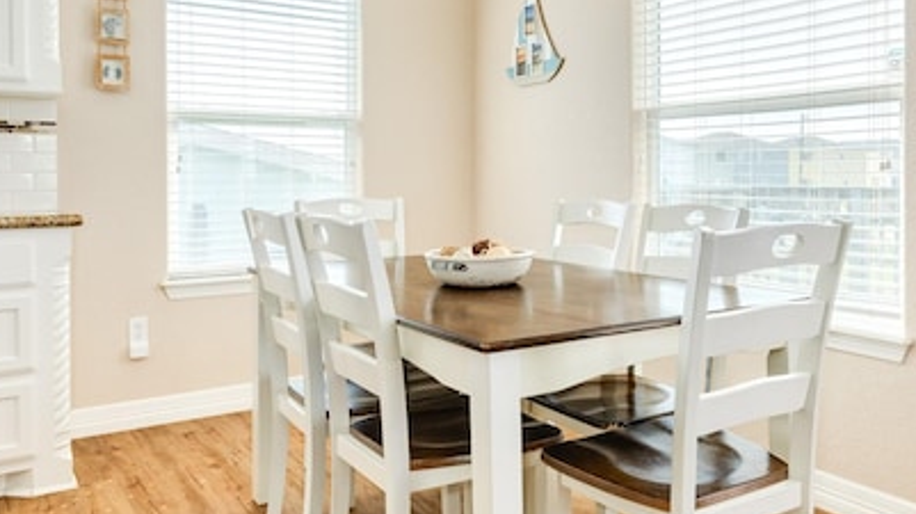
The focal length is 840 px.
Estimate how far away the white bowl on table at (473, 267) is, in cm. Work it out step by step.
Endpoints: (426, 266), (531, 266)
Actual span ≈ 26.3 cm
Span in pixels = 531 − 426 = 105 px
Depth = focal length × actual span ÷ span in pixels = 840 × 26.3 ÷ 105 = 210.4 cm
